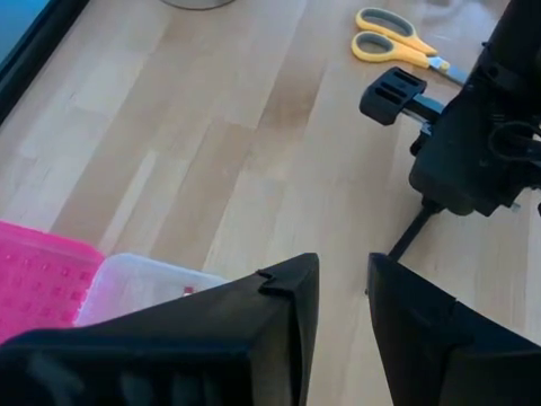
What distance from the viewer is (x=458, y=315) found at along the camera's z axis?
2.59 inches

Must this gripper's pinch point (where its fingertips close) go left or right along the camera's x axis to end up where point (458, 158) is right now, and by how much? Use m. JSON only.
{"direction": "right", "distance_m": 0.102}

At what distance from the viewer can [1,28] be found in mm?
406

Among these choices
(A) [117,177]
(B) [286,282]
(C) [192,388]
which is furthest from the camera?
(A) [117,177]

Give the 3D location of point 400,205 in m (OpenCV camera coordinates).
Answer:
(0.124, 0.003, 0.338)

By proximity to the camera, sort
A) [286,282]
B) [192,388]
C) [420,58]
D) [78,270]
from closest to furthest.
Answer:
[192,388]
[286,282]
[78,270]
[420,58]

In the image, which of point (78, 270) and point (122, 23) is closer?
point (78, 270)

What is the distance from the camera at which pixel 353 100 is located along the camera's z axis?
1.260 ft

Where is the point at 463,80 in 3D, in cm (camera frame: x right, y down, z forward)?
(21.5, -13.6, 38.8)

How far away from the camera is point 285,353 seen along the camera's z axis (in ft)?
0.235

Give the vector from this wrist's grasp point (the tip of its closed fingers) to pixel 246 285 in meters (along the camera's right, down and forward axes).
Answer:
(-0.024, -0.002, -0.029)

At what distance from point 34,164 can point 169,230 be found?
148mm

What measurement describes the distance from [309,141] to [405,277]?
0.293 m

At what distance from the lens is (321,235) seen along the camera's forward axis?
0.329m

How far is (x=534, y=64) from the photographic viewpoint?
0.626 feet

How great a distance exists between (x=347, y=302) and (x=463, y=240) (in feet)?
0.410

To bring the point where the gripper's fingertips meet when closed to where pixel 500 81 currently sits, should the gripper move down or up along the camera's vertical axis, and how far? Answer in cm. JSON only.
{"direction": "up", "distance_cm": 9.6}

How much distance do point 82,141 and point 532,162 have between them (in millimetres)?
380

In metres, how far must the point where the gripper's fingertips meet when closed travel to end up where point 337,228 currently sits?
0.227

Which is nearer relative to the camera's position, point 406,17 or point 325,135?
point 325,135

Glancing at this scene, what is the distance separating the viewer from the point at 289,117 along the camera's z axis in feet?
1.237

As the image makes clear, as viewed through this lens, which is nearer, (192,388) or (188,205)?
(192,388)

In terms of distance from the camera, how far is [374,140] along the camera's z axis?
0.366 metres

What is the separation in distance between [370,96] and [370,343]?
199 mm

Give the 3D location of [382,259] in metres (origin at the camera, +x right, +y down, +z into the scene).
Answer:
(0.031, 0.016, 0.098)

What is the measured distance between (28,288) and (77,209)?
75 millimetres

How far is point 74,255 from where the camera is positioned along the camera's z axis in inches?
12.57
